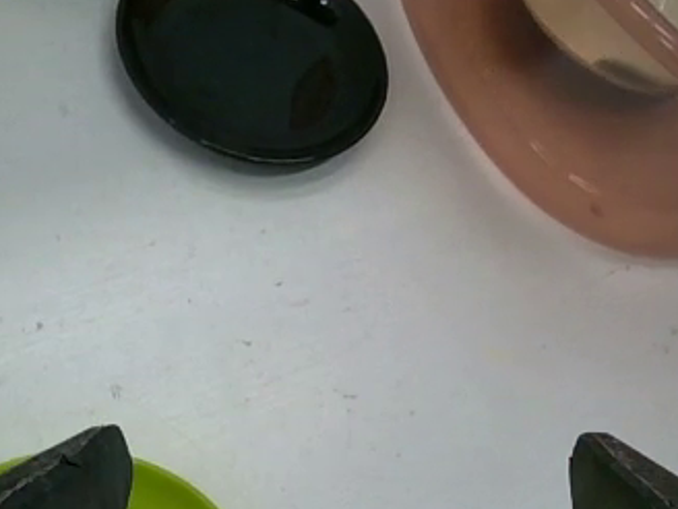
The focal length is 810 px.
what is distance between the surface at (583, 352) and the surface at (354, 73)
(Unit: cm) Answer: 20.7 centimetres.
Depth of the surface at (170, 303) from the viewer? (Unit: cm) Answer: 39.2 centimetres.
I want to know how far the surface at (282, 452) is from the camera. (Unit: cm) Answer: 37.4 centimetres.
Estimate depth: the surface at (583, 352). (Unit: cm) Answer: 45.5 centimetres.
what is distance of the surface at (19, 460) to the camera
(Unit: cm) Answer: 33.2 centimetres.
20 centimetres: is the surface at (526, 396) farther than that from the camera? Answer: Yes.
